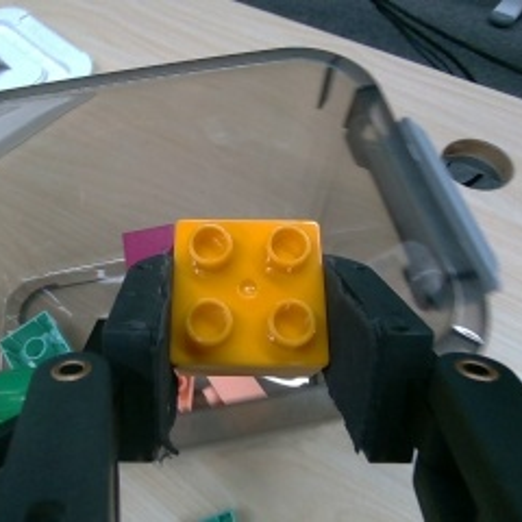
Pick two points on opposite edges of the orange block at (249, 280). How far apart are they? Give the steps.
Real size ≈ 3.3 cm
Endpoints: (249, 220), (249, 373)
Apparent size = 373 - 220 = 153 px
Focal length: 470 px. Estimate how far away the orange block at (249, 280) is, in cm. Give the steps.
Depth = focal length · real size / apparent size = 470 · 3.3 / 153 = 10.1 cm
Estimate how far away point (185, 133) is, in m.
0.24
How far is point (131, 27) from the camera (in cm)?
45.1
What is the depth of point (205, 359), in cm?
9.3
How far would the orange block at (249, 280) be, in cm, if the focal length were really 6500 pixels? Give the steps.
Depth = focal length · real size / apparent size = 6500 · 3.3 / 153 = 140.2 cm
